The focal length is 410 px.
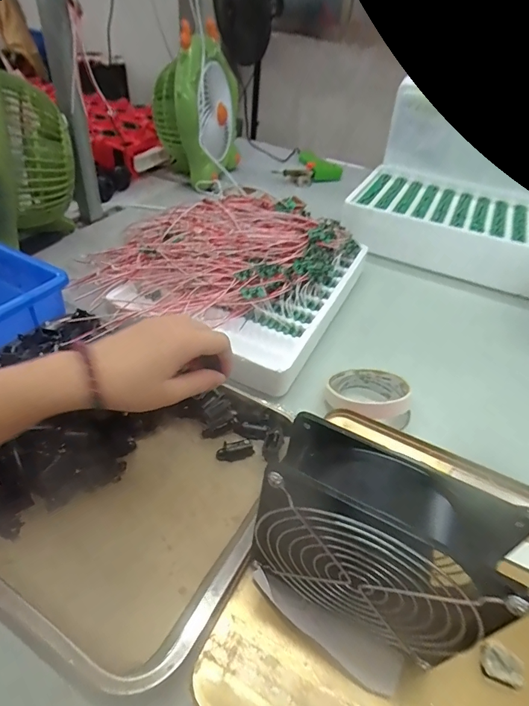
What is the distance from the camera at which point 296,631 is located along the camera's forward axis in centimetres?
24.3

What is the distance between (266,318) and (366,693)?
375mm

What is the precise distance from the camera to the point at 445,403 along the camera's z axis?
1.882 feet

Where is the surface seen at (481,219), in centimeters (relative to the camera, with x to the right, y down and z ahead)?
(38.0, -23.3, 71.1)

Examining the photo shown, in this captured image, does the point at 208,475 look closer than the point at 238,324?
Yes

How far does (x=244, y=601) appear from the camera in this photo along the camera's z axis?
0.820ft

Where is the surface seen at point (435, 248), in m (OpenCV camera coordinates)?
(0.289, -0.175, 0.683)

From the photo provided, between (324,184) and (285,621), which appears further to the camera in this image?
(324,184)

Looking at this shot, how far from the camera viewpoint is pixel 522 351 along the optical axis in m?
0.56

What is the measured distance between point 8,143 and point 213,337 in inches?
17.60

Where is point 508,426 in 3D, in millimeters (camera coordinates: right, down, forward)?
(339, 102, 564)

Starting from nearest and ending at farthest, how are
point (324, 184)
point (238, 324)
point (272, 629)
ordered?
1. point (272, 629)
2. point (238, 324)
3. point (324, 184)

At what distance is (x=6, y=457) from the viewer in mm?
340

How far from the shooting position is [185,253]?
21.07 inches

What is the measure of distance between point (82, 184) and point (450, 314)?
2.057 ft

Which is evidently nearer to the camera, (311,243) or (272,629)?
(272,629)

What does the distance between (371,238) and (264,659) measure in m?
0.62

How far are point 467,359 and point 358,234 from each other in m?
0.27

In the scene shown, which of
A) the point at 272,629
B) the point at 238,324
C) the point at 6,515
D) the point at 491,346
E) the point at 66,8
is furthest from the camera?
the point at 66,8

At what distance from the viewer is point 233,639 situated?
0.774 ft

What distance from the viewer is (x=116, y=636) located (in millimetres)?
285

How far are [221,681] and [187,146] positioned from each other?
34.28 inches

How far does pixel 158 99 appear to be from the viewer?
83.0cm
